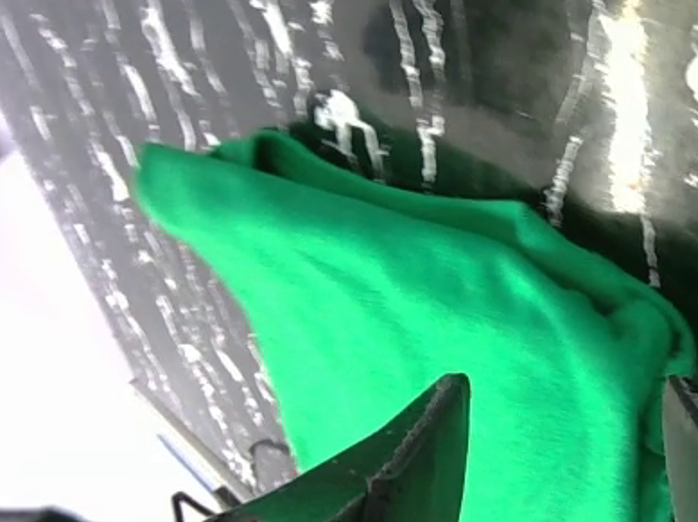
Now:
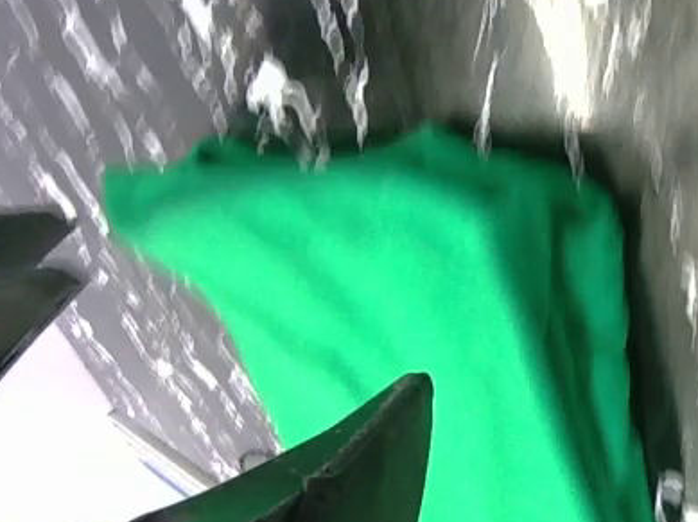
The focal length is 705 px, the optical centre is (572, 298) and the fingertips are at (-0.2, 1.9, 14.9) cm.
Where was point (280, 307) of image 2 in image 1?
[317, 323]
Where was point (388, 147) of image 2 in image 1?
[456, 202]
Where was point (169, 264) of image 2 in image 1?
[206, 256]
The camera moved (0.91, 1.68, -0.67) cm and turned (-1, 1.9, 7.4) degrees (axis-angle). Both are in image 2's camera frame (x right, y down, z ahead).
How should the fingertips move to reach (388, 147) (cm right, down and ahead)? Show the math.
In image 1: (456, 202)
Lens distortion: small
Corrected for the turn = (456, 202) rotated by (1, -1.9, -7.4) degrees = (419, 206)
Parallax in y = 206 − 147 = 59 px
Pixels from centre = 206 − 298 = -92 px
Depth = (focal length × move down − pixels from centre × move ahead) ÷ parallax = (705 × 1.68 − (-92) × (-0.67)) ÷ 59 = (1184.4 − 61.64) ÷ 59 = 1122.76 ÷ 59 = 19.0 cm
Right of the camera = (x − centre x) × depth ÷ focal length = (388 − 572) × 19.0 ÷ 705 = -5.0 cm
Down from the camera = (y − centre y) × depth ÷ focal length = (147 − 298) × 19.0 ÷ 705 = -4.1 cm
Offset = (right, down, depth) − fingertips = (-5.0, -4.1, 19.0) − (-0.2, 1.9, 14.9) = (-4.8, -6.0, 4.1) cm
Would the fingertips close on that exact spot? no
